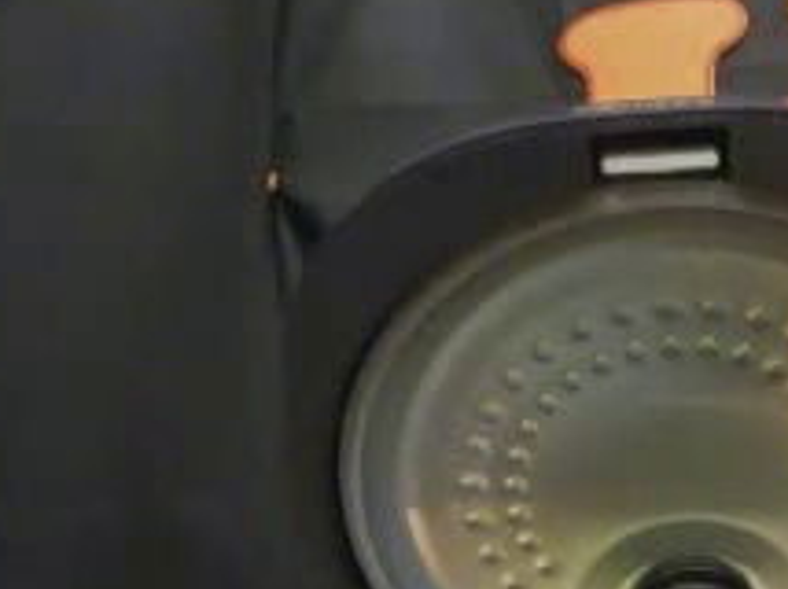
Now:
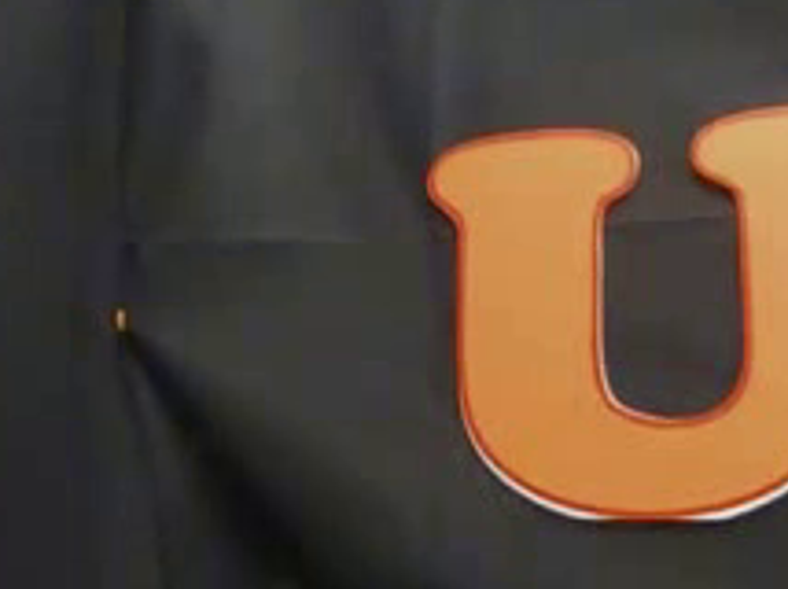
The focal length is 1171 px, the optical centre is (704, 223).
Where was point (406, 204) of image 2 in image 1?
[540, 65]
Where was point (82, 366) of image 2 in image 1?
[234, 222]
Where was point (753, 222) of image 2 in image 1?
out of view
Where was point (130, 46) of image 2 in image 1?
out of view
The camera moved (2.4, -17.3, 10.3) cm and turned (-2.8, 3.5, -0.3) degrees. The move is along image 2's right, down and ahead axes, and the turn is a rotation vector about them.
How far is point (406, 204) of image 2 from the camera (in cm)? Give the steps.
Match in image 1: (540, 65)
Lens distortion: too large to triangulate
Estimated depth: about 82.5 cm
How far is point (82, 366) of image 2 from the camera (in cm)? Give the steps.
Match in image 1: (234, 222)
Lens distortion: too large to triangulate
Estimated depth: about 80.5 cm
